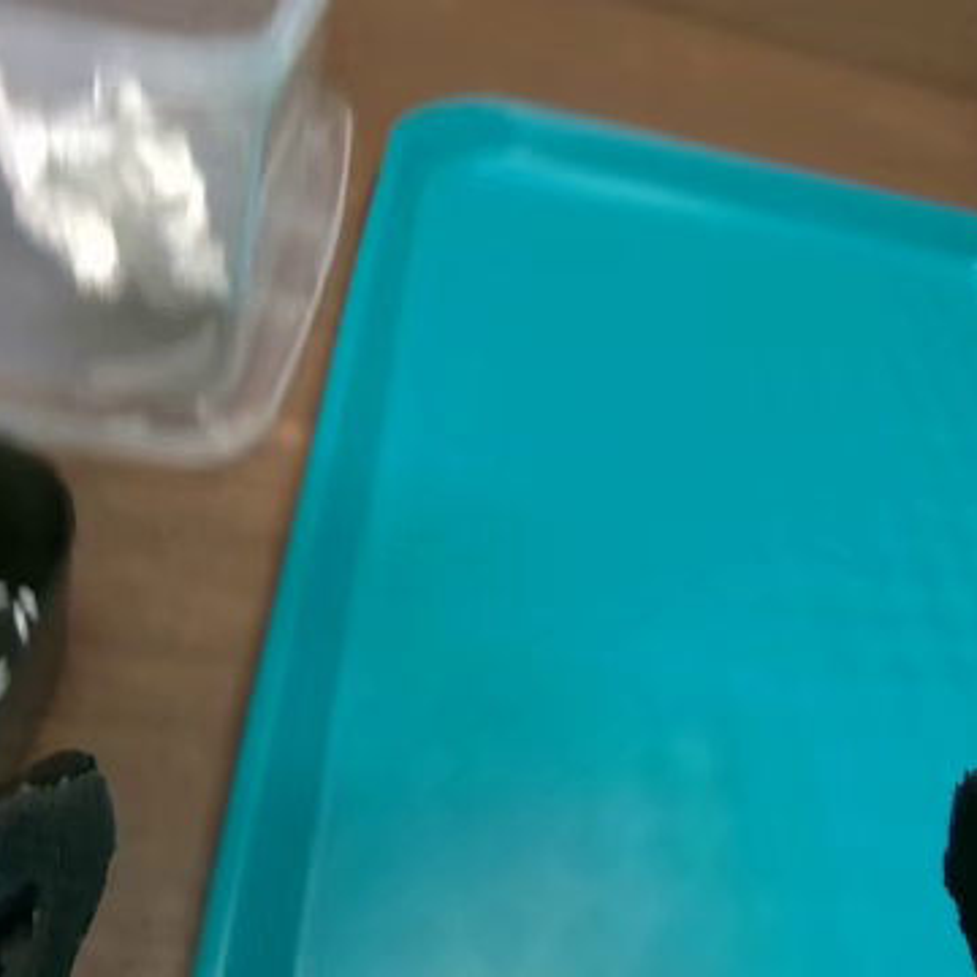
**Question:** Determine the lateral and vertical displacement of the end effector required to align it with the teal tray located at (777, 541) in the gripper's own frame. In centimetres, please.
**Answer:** 7.0 right / 5.3 down

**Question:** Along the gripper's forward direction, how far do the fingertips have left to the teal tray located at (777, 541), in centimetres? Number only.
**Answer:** 15.1

